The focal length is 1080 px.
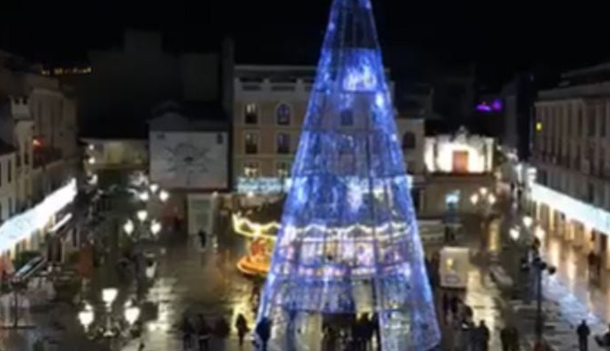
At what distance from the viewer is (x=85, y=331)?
4147 centimetres

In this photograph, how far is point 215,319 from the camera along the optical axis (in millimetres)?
43260

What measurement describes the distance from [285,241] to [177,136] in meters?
37.0

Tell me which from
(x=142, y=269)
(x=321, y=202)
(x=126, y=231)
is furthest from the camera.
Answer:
(x=126, y=231)

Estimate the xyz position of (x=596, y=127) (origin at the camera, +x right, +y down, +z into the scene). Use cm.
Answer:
(1687, -275, 6221)

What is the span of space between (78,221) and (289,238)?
32.3m

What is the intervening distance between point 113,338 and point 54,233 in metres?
22.0

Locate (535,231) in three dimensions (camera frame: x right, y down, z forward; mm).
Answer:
(15253, 3691, 71450)

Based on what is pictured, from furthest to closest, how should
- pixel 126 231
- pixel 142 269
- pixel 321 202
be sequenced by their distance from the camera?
pixel 126 231 → pixel 142 269 → pixel 321 202

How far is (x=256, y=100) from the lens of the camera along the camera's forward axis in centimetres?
7440

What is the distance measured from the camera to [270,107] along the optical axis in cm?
7437

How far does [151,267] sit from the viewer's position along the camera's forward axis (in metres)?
54.3

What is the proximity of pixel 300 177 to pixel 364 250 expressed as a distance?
3.50 metres

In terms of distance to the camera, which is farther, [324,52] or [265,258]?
[265,258]

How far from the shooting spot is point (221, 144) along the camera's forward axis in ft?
243

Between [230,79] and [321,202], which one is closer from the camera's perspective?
[321,202]

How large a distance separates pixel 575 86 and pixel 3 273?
38.4 metres

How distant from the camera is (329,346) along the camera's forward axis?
126 ft

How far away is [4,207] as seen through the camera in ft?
174

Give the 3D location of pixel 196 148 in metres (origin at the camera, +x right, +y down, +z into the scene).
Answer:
(-7.40, -1.83, 73.99)

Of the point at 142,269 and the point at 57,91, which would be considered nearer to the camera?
the point at 142,269

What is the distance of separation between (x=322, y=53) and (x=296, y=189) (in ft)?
16.8

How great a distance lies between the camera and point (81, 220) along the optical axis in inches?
2670
